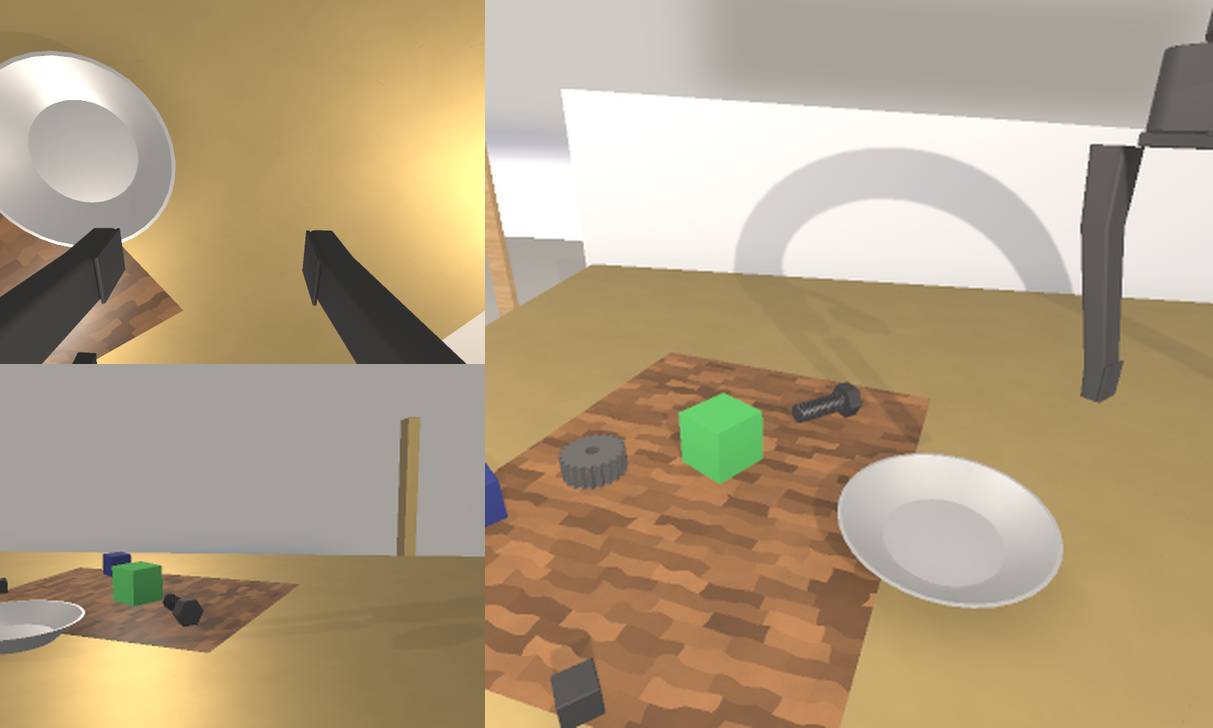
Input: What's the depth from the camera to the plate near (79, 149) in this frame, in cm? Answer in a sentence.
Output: The camera's distance to the plate near (79, 149) comes out to 26.0 cm.
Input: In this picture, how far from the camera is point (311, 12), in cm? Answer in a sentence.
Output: Point (311, 12) appears at a camera distance of 23.4 cm.
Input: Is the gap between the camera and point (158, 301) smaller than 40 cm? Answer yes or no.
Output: yes
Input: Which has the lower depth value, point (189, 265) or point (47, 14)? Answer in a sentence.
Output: Of point (47, 14) and point (189, 265), the one nearer the lens is point (47, 14).
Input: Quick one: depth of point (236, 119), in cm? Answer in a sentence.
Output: The range from the camera to point (236, 119) is 26.1 cm.
